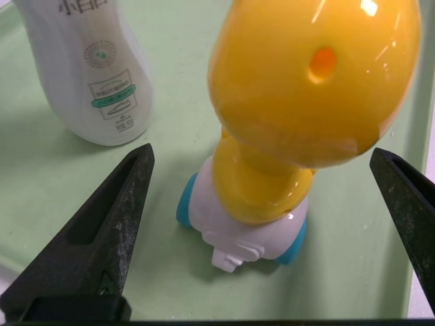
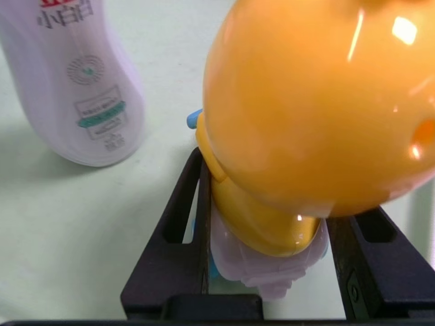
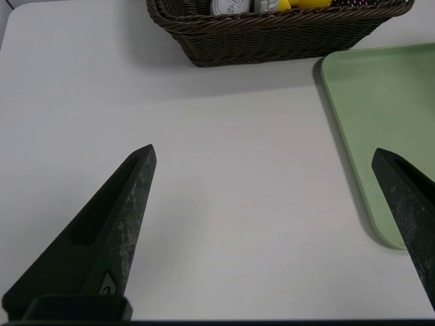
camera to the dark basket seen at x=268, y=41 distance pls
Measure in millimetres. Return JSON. {"answer_mm": 351}
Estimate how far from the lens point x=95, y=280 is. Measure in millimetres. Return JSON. {"answer_mm": 70}
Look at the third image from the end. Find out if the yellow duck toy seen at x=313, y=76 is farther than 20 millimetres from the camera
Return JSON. {"answer": true}
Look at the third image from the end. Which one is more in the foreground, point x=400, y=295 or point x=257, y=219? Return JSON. {"answer": "point x=257, y=219"}
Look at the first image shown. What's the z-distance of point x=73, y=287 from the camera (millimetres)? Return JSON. {"answer_mm": 65}
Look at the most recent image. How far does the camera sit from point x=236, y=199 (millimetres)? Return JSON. {"answer_mm": 318}
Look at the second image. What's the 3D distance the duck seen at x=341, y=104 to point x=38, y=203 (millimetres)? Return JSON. {"answer_mm": 138}
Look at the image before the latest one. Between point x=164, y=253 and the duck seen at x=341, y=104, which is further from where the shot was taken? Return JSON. {"answer": "point x=164, y=253"}
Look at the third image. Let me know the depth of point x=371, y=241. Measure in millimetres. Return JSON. {"answer_mm": 291}
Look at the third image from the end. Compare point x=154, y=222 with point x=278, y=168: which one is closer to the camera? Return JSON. {"answer": "point x=278, y=168"}
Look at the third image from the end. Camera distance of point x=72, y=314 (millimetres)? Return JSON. {"answer_mm": 60}
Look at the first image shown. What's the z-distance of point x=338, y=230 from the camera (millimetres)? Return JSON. {"answer_mm": 149}
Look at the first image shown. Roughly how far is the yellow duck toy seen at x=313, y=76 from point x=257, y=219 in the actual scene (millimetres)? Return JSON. {"answer_mm": 66}
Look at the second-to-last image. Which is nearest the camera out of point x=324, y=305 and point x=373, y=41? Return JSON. {"answer": "point x=373, y=41"}
